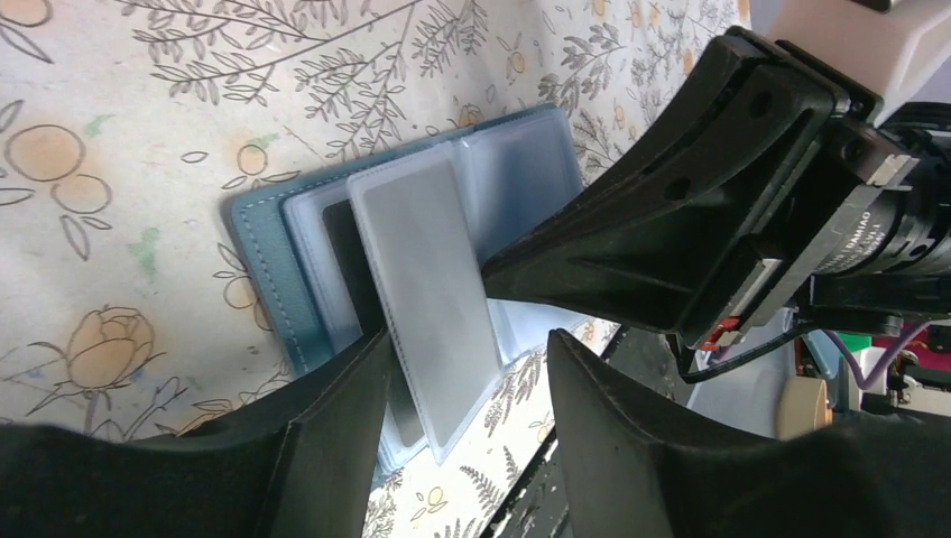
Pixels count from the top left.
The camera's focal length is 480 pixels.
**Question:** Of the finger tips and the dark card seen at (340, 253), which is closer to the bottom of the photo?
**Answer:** The finger tips

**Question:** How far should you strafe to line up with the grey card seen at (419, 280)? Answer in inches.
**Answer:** 0.6 in left

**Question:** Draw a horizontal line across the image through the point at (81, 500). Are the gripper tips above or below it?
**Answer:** Above

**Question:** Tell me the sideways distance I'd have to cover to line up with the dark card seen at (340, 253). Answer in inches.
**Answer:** 1.5 in left

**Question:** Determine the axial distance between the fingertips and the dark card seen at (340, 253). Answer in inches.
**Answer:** Approximately 0.5 in

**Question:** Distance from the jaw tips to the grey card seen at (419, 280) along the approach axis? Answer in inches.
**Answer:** Approximately 0.6 in

